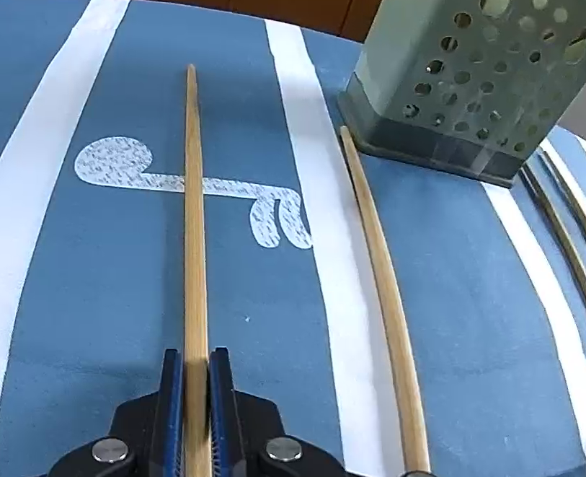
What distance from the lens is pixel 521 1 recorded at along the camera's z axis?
169 mm

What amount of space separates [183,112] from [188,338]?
12.3 cm

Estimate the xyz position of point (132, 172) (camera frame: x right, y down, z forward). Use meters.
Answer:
(-0.064, -0.027, 0.169)

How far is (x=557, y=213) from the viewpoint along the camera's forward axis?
284 millimetres

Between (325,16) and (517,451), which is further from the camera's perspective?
(325,16)

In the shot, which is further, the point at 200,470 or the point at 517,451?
the point at 517,451

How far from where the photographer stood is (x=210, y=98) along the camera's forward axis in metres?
0.221

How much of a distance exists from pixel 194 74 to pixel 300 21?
3.994 ft

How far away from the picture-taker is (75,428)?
0.101m

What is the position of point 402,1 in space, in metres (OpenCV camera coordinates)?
(0.059, -0.115, 0.193)

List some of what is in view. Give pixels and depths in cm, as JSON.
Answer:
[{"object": "green holder", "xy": [478, 71], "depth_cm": 20.2}]

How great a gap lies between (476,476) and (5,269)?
0.179 meters

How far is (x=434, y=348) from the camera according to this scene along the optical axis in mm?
164

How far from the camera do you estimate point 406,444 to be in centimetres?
13.2

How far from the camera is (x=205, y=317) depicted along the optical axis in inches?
5.36

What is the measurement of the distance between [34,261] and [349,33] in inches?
56.33

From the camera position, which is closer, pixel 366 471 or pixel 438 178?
pixel 366 471

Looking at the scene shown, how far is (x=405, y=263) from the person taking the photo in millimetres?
189
